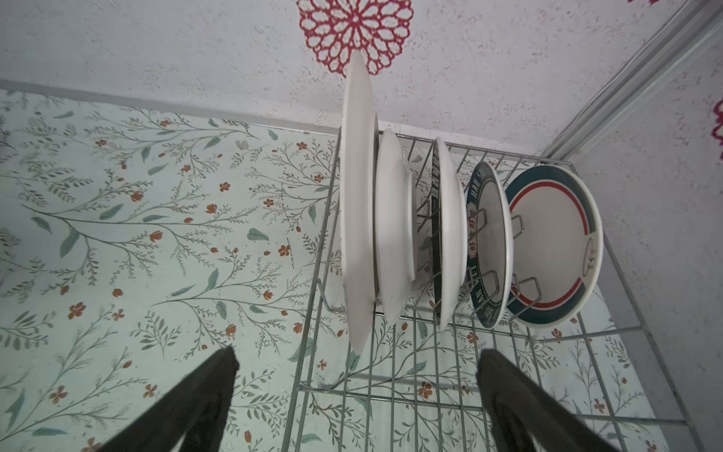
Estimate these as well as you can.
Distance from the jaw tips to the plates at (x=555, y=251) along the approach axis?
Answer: ~7.2 in
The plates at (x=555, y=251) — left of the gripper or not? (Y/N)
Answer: N
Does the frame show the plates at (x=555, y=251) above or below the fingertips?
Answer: above
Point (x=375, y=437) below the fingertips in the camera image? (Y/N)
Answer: Y
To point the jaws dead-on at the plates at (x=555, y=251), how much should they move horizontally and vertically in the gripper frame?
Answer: 8.7 in to the right and 2.7 in down
